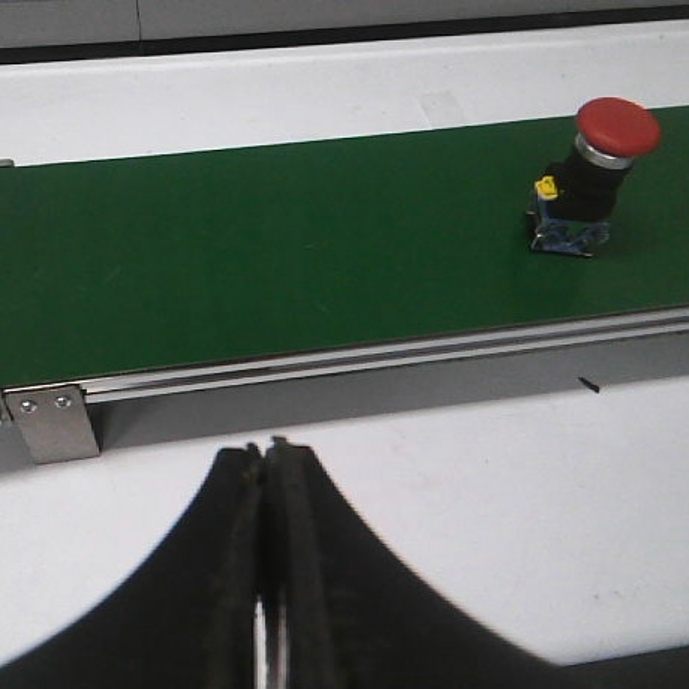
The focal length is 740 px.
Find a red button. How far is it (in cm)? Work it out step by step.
Pixel: (616, 126)
Opposite edges: (577, 127), (659, 127)
Span in the image = 659 - 577 = 82 px
Actual span ≈ 3.7 cm
Distance = focal length × actual span / span in the image = 740 × 3.7 / 82 = 33.4 cm
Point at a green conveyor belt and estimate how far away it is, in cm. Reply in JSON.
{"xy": [50, 273], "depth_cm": 37.7}
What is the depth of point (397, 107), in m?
0.577
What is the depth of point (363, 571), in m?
0.075
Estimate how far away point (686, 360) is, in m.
0.441
